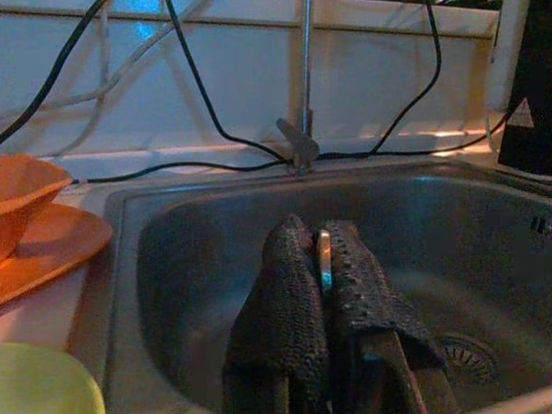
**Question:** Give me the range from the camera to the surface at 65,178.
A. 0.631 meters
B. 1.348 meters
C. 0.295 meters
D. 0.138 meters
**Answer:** C

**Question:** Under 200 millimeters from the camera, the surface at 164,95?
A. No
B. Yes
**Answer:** A

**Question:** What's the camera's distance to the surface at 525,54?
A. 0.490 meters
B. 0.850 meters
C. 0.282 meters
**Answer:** A

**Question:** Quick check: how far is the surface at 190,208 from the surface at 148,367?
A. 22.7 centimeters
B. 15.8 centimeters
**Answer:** A

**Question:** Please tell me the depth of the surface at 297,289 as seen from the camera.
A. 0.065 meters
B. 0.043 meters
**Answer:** A

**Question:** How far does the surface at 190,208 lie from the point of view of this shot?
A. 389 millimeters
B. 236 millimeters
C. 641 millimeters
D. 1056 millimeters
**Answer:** A

